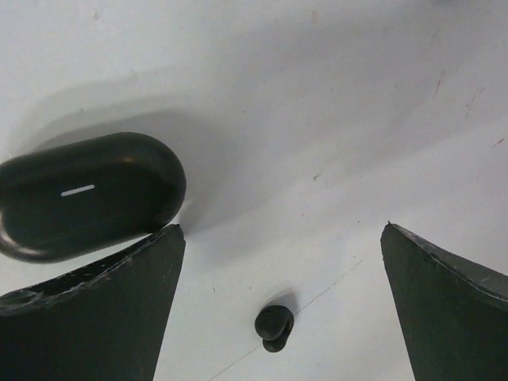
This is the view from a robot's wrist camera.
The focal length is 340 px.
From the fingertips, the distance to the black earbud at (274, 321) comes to 0.061 m.
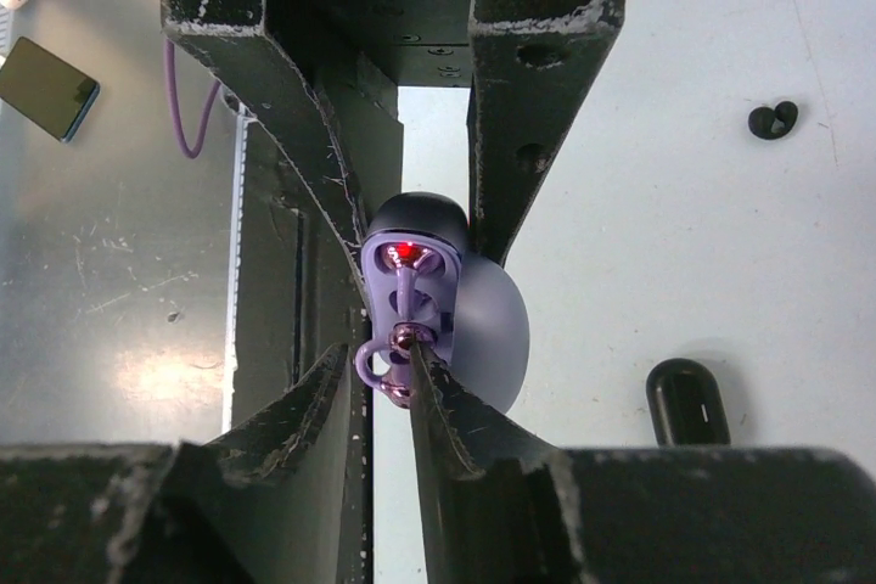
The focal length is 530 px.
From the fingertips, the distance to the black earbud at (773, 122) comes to 0.335 m.
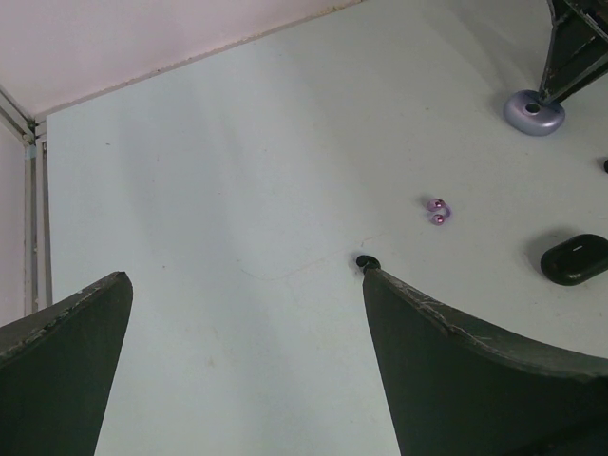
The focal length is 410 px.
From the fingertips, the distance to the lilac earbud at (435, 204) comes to 0.371 m.
